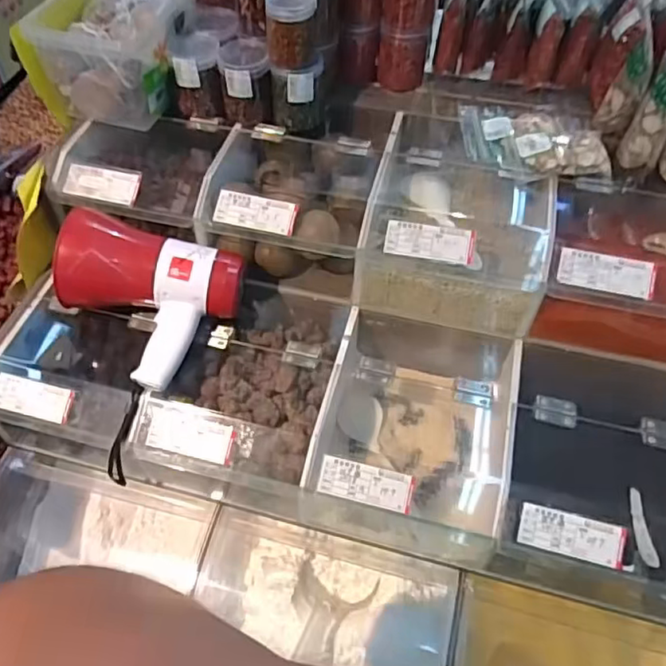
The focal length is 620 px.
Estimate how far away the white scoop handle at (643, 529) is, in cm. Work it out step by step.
Edge pixels: (630, 487), (653, 568)
Real size ≈ 8.7 cm
Size in pixels = √((653 − 630)² + (568 − 487)²) = 84 px
Distance from the camera = focal length × real size ÷ size in pixels = 620 × 8.7 ÷ 84 = 64.2 cm
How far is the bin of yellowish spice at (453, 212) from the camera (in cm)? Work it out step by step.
Edge pixels: (454, 118), (413, 319)
Real size ≈ 25.1 cm
Size in pixels = √((454 − 413)² + (319 − 118)²) = 205 px
Distance from the camera = focal length × real size ÷ size in pixels = 620 × 25.1 ÷ 205 = 75.9 cm
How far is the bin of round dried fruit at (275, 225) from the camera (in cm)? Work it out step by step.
Edge pixels: (200, 188), (362, 224)
Real size ≈ 21.0 cm
Size in pixels = √((362 − 200)² + (224 − 188)²) = 166 px
Distance from the camera = focal length × real size ÷ size in pixels = 620 × 21.0 ÷ 166 = 78.4 cm
